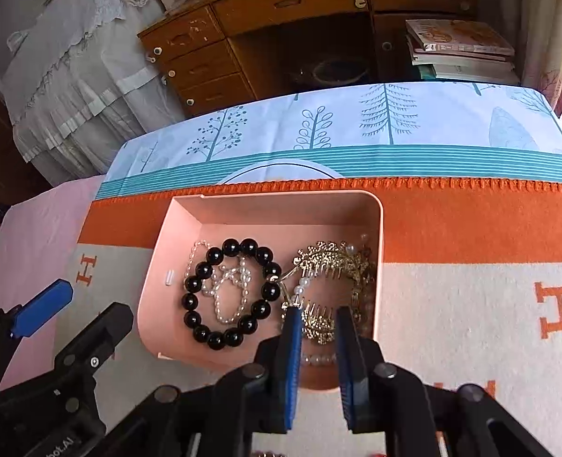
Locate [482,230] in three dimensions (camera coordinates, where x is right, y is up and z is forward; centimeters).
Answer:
(15.5, 0.0, 18.2)

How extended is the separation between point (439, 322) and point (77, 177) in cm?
206.1

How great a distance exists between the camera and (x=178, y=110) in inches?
50.07

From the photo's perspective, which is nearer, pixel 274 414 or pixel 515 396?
pixel 274 414

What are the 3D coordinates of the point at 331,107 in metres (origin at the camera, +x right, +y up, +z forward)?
(0.055, 0.141, 0.307)

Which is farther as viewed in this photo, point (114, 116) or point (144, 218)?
point (114, 116)

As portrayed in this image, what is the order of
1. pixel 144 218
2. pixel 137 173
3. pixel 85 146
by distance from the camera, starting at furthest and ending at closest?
pixel 85 146, pixel 137 173, pixel 144 218

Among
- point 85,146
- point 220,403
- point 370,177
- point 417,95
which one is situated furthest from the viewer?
point 85,146

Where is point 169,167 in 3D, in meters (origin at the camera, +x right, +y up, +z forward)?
(-0.151, 0.082, 0.359)

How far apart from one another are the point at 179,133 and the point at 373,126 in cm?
27.9

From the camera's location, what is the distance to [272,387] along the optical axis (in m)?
0.071

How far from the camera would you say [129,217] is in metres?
0.339

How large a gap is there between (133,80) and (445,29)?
1.151m

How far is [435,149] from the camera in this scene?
0.763ft

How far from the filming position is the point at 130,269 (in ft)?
0.965

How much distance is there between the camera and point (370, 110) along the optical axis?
0.285 meters

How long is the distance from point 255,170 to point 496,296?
0.819 feet

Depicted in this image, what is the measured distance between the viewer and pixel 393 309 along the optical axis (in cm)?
18.3

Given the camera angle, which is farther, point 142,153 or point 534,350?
point 142,153

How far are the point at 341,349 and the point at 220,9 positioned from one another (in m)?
1.037

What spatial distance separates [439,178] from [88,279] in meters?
0.426

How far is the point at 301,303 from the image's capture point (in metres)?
0.199

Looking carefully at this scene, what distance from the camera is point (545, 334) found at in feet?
0.417
